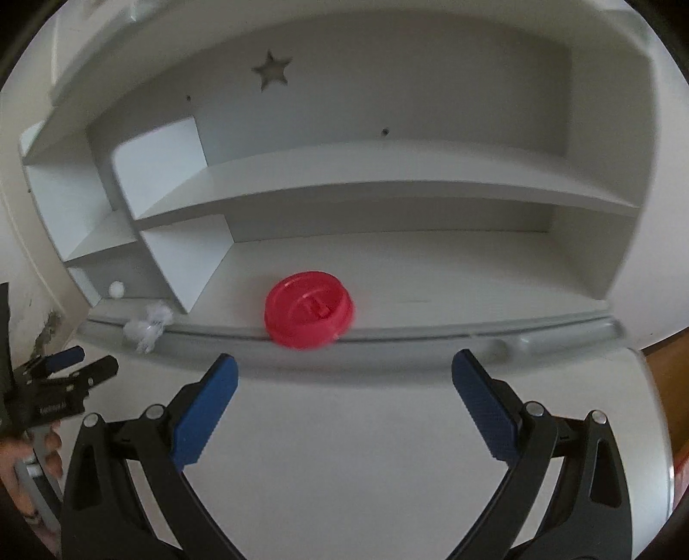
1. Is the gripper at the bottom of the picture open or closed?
Open
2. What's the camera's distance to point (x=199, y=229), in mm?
284 mm.
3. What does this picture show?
A gripper with blue pads faces a white shelf unit holding a round red plastic lid, with a small crumpled clear piece to its left and part of a hand and another dark device at the left edge.
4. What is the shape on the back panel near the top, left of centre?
It is a small star.
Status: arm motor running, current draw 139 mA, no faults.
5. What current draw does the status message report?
139 mA
